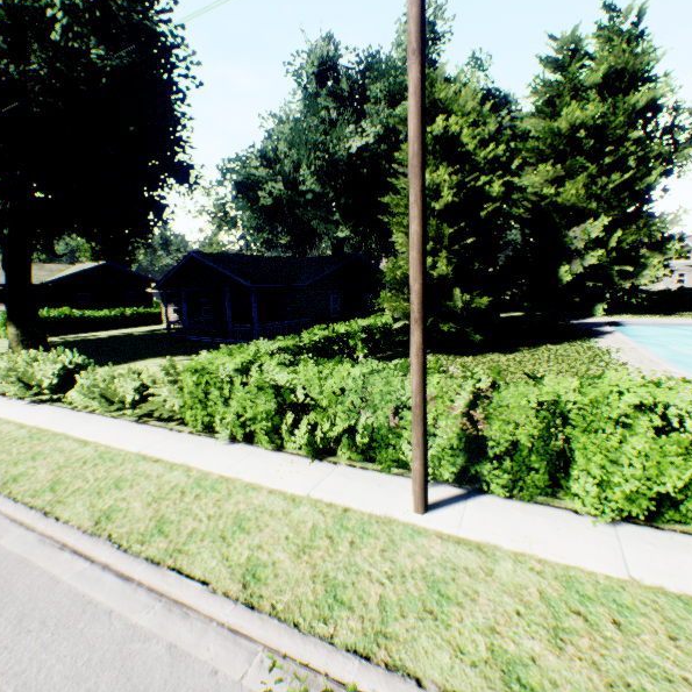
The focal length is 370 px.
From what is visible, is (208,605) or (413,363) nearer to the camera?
(208,605)

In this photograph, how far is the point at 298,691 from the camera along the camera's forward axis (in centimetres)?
308

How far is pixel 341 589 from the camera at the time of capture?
3.95 metres

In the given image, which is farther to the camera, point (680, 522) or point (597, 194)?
point (597, 194)

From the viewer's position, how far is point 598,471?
15.9ft

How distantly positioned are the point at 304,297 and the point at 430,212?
12.2m

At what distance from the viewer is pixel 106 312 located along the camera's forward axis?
35.0 meters

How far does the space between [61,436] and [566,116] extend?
1467 inches

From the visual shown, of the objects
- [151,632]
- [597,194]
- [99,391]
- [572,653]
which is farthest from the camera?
[597,194]

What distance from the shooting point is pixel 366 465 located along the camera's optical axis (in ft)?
21.7

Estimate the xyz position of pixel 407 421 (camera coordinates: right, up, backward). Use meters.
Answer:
(0.98, -1.20, -5.95)

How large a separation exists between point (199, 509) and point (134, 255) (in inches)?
2199

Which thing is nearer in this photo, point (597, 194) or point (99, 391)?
point (99, 391)

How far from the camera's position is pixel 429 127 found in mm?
16279

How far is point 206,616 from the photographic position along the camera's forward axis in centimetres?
380

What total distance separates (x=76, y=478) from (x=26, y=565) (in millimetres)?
2085

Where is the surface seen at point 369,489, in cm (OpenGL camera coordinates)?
(36, -223, -586)

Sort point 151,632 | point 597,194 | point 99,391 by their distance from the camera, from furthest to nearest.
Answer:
point 597,194 → point 99,391 → point 151,632

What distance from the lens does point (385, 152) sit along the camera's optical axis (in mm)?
32475

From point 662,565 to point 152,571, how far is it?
5.66 metres

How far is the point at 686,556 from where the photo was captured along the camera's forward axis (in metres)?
4.26

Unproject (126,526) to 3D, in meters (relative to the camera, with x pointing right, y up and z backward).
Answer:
(-3.01, -2.46, -5.12)

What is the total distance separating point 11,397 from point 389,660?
14.3 m
